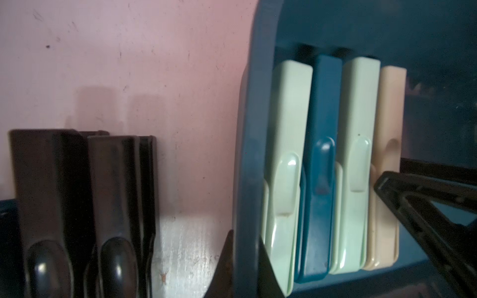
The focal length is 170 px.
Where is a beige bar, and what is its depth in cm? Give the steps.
Position in the image: (383, 226)
Edge pixels: (370, 167), (399, 169)
Span in pixels = sqrt((399 - 370)^2 + (169 - 167)^2) = 29 px
Physical span ≈ 2.2 cm
Depth = focal length * physical span / span in pixels = 170 * 2.2 / 29 = 12.9 cm
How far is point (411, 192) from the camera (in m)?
0.106
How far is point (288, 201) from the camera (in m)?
0.104
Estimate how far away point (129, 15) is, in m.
0.109
